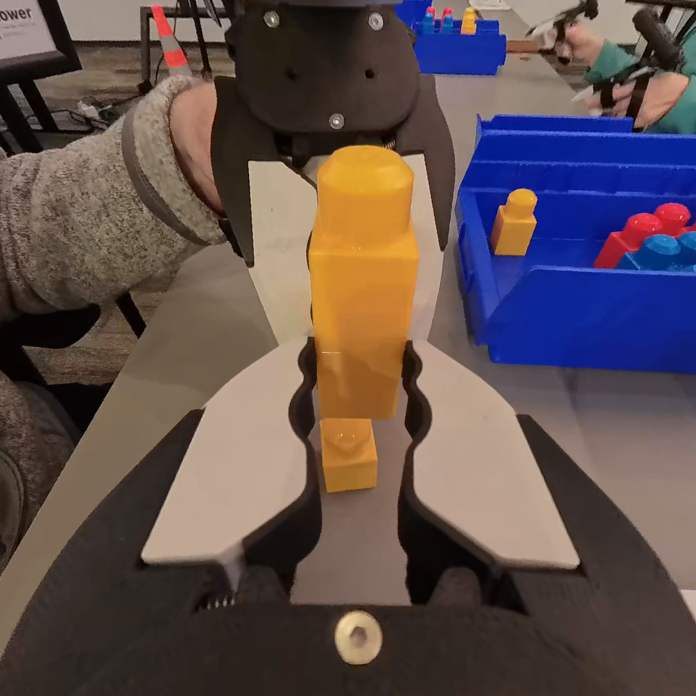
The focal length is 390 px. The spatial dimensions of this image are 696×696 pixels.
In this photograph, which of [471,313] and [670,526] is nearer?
[670,526]

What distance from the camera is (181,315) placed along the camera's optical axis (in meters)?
0.358

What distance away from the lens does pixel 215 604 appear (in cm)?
6.2

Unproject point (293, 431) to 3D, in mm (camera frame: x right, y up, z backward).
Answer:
(-12, -19, -88)

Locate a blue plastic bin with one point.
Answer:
(648, 327)

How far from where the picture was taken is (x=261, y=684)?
0.147 ft

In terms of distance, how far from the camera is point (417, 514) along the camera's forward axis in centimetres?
6.9

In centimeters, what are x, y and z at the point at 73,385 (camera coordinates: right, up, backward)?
(-33.5, -4.8, -48.7)

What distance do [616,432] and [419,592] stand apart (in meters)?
0.179

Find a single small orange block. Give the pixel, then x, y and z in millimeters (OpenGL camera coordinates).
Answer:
[348, 460], at (1, -64, -217)

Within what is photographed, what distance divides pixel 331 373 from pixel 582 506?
8.9 cm

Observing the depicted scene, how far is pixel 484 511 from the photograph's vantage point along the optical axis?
0.069 meters

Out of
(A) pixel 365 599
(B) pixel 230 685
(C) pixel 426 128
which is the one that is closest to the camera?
(B) pixel 230 685

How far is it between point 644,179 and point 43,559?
0.563 m

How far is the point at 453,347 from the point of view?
0.326m

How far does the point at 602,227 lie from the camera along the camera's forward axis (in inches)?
16.31

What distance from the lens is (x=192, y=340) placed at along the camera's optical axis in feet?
1.105

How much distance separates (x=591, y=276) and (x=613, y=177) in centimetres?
23.0

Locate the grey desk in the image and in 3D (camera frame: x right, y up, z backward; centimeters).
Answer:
[648,478], at (19.5, -8.5, -24.3)

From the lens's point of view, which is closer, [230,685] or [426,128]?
[230,685]
